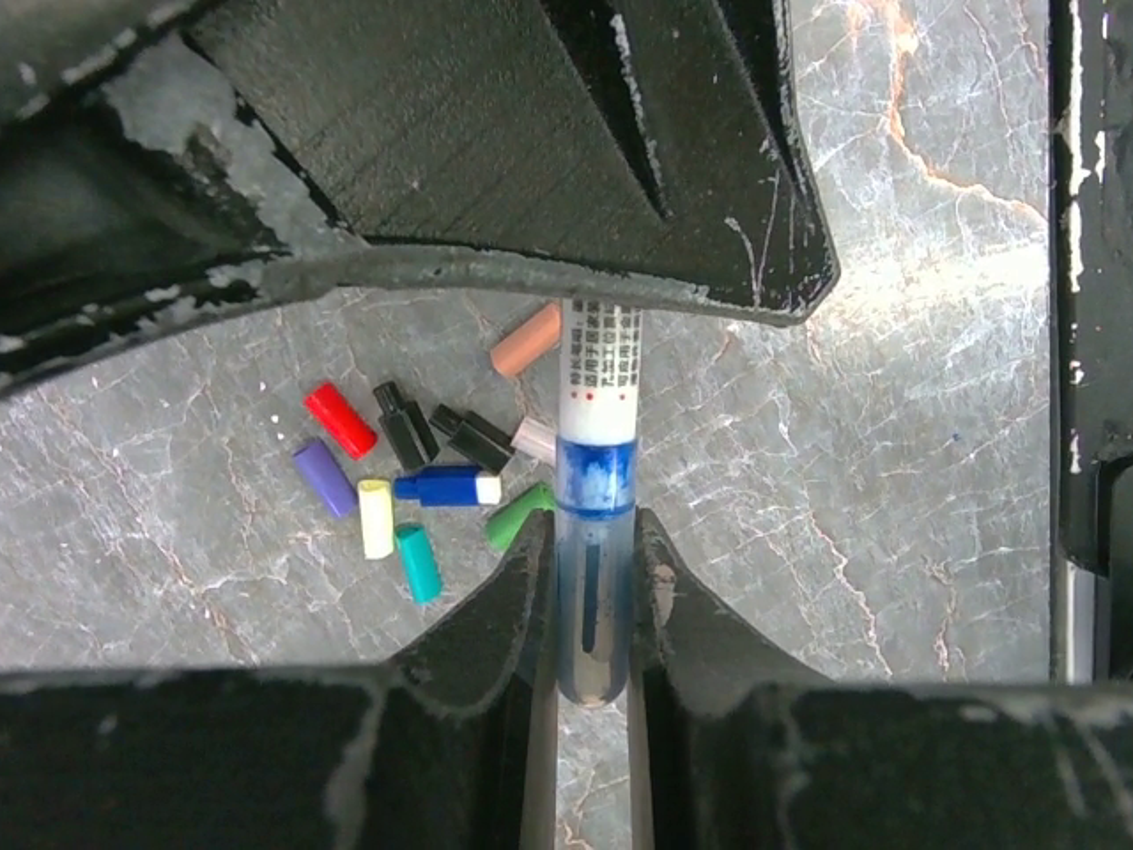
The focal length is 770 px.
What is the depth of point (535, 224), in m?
0.080
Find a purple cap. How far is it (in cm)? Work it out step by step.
Location: (314, 459)
Edges: (304, 446), (349, 514)
Span in pixels = √((349 − 304)² + (514 − 446)²) = 82 px
True span ≈ 3.2 cm
Depth = focal length × true span ÷ span in pixels = 770 × 3.2 ÷ 82 = 30.0 cm
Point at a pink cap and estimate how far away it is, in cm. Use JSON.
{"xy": [533, 441], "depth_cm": 28.9}
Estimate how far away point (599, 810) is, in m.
0.358
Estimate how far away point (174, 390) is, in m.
0.299
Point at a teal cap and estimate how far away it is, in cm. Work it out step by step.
Location: (413, 544)
Edges: (408, 524), (429, 601)
Span in pixels = √((429 − 408)² + (601 − 524)²) = 80 px
True span ≈ 3.3 cm
Depth = focal length × true span ÷ span in pixels = 770 × 3.3 ÷ 80 = 31.8 cm
